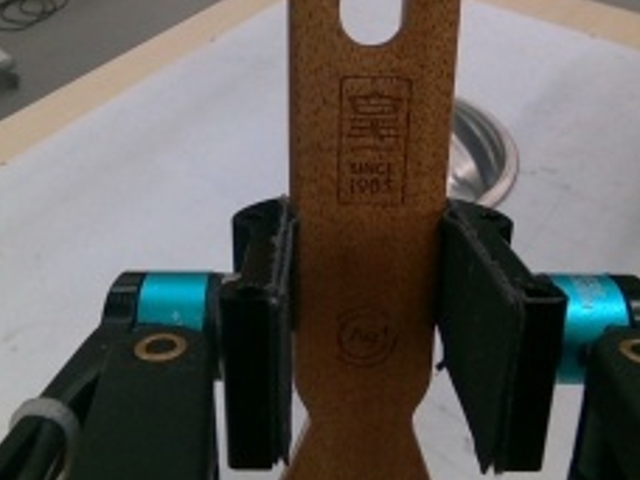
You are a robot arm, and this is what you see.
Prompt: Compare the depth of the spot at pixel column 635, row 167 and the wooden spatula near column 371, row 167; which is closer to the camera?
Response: The wooden spatula near column 371, row 167.

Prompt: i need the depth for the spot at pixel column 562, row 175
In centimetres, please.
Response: Roughly 39.2 centimetres.

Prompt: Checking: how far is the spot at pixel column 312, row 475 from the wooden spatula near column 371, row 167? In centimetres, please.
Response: Roughly 5.2 centimetres.

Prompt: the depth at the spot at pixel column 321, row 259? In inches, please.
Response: Roughly 3.8 inches.

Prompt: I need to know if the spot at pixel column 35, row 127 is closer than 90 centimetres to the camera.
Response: Yes.

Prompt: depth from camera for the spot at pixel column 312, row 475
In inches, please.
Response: Roughly 4.1 inches.

